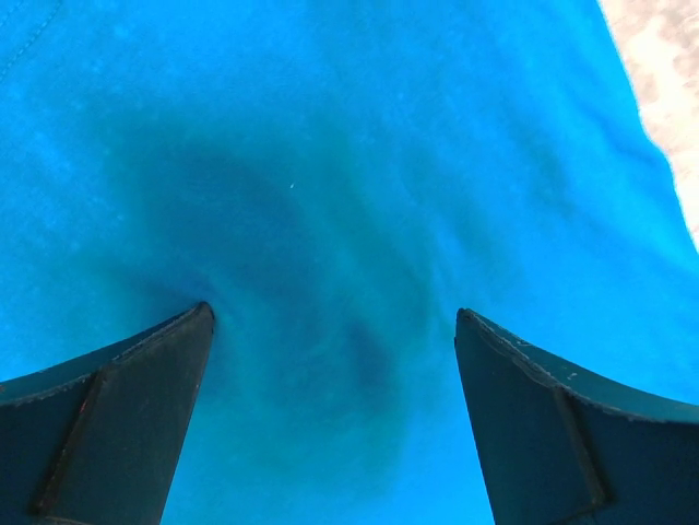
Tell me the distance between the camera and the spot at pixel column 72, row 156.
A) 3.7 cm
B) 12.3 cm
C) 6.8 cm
B
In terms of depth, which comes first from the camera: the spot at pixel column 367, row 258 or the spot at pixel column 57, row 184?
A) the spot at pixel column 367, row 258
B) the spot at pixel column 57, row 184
B
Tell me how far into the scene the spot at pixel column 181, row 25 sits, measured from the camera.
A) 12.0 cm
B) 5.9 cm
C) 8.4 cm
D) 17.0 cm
A
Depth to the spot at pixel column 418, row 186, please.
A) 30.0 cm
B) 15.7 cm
B
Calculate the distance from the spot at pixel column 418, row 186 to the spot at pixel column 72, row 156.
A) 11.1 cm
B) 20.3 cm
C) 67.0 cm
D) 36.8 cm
A
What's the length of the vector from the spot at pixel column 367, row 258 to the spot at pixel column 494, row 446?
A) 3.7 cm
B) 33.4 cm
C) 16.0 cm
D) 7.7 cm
D
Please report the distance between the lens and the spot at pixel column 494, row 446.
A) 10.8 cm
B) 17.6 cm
A
